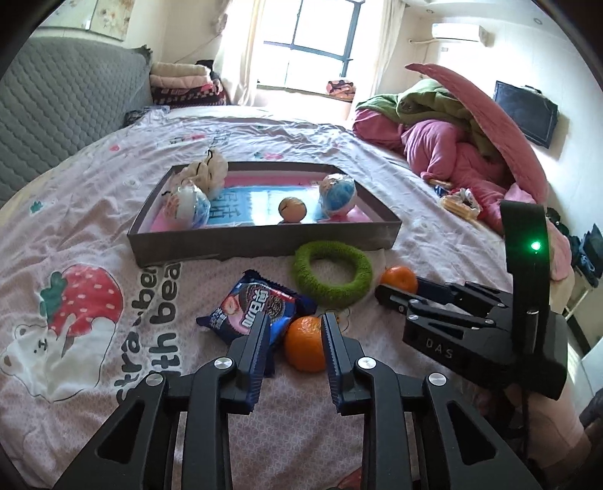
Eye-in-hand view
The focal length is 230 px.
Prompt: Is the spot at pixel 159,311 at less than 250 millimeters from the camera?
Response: Yes.

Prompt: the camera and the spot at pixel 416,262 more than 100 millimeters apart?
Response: Yes.

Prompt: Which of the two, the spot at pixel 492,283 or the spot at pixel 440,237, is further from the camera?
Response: The spot at pixel 440,237.

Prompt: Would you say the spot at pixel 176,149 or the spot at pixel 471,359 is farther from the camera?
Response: The spot at pixel 176,149.

